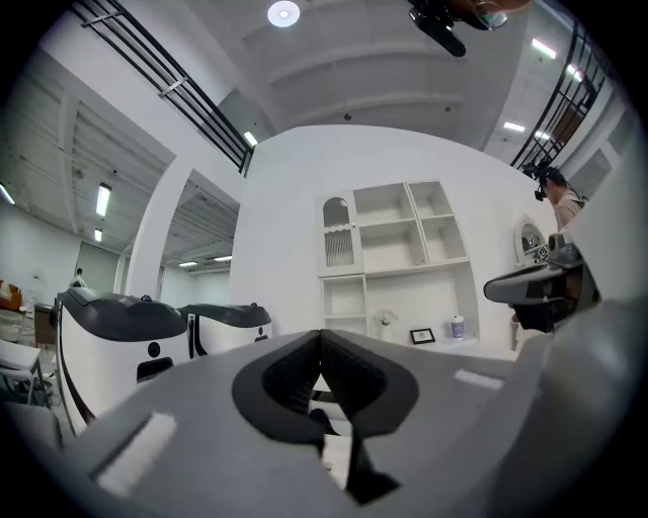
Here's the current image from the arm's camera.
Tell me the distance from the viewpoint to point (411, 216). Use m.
0.967 meters.

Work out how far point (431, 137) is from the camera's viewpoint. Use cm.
130.4 centimeters.

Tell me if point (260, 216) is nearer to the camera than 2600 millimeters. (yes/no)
Yes.

